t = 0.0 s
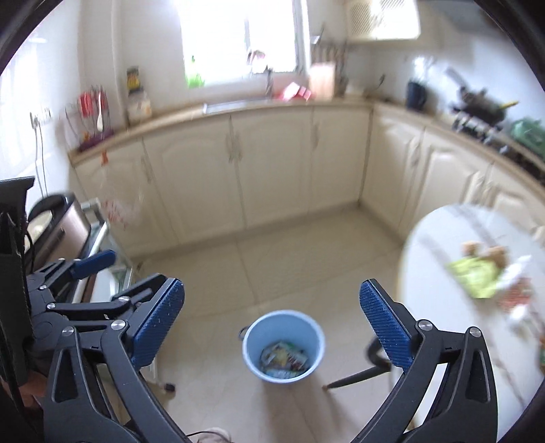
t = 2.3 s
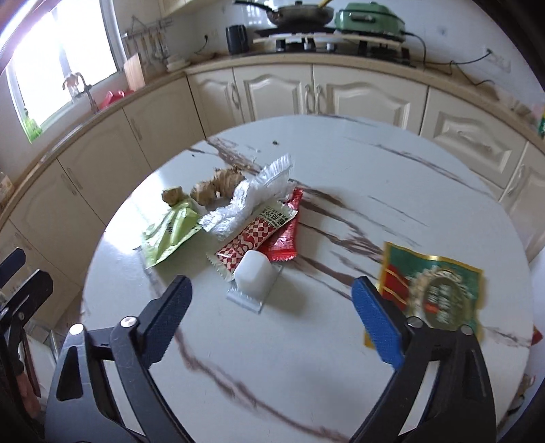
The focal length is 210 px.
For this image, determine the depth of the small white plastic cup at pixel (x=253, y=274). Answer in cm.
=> approx. 14.6 cm
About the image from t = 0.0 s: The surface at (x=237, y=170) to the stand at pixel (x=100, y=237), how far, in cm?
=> approx. 72.3 cm
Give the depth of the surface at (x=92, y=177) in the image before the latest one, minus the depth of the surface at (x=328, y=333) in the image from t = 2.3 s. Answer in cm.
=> 63.5 cm
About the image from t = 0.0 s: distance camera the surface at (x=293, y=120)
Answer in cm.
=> approx. 99.0 cm
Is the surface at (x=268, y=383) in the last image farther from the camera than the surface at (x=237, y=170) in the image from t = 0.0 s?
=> no
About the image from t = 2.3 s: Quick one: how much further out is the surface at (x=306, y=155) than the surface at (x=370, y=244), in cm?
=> approx. 10.1 cm
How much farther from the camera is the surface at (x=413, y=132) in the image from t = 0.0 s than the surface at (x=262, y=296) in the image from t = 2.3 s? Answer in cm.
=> 68.9 cm
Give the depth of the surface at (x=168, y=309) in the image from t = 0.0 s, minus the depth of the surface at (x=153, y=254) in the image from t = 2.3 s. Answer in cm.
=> -10.3 cm
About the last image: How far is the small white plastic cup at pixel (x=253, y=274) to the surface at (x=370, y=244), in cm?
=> approx. 10.6 cm
